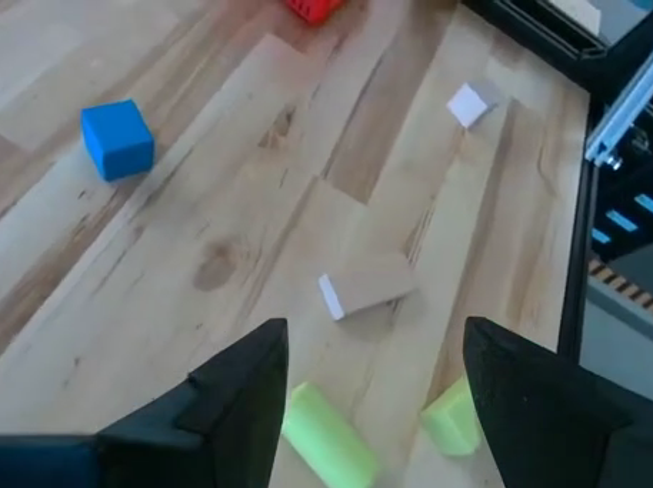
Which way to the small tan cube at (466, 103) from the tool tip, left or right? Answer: right
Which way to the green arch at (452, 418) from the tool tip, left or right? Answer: right
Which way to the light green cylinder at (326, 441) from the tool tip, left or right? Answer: left
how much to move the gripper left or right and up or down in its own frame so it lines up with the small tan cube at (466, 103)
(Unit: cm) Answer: right 9.9 cm, up 4.8 cm
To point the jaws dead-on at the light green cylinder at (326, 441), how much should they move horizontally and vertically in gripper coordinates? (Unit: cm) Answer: left 1.8 cm, down 11.6 cm
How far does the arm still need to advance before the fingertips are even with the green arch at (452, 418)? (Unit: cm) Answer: roughly 12.5 cm
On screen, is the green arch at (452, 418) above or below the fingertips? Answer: below
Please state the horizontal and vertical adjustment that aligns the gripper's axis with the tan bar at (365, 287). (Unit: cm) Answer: right 0.5 cm, down 6.2 cm
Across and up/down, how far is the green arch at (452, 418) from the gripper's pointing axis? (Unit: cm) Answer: right 5.4 cm, down 12.2 cm
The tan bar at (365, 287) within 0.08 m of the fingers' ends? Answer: no
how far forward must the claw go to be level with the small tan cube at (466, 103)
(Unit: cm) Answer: roughly 33.3 cm
